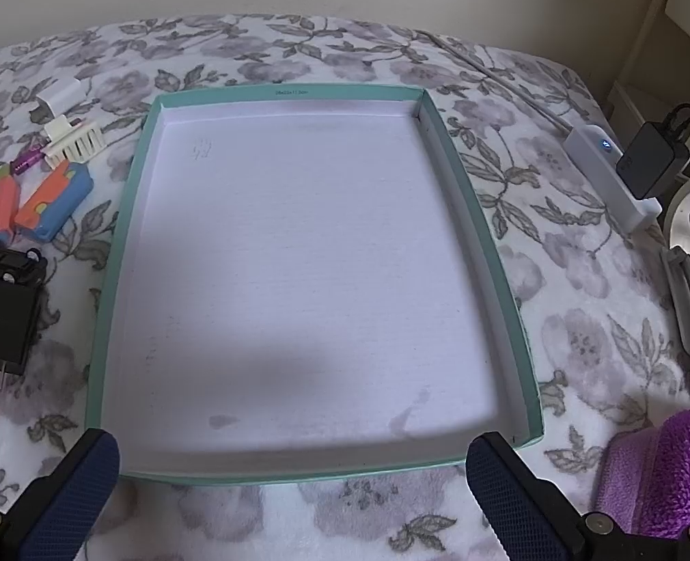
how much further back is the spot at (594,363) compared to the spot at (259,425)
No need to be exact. 4 cm
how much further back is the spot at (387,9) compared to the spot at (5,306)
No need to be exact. 28 cm
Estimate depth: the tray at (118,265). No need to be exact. 22 cm
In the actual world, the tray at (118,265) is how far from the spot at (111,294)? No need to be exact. 2 cm
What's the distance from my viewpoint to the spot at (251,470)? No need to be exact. 19 cm
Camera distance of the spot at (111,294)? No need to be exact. 21 cm
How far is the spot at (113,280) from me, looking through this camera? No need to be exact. 22 cm
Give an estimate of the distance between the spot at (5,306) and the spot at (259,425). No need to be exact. 17 cm
